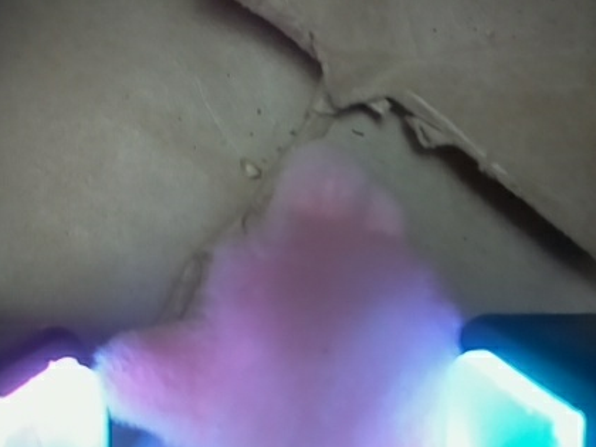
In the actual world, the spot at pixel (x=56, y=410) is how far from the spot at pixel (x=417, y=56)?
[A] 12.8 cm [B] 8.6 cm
[B]
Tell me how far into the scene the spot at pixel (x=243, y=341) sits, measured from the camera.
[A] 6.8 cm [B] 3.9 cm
[A]
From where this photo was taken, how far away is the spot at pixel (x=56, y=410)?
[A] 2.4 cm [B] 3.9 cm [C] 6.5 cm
[C]
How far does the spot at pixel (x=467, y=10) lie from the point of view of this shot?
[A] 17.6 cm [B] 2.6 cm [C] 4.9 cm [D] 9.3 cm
[D]
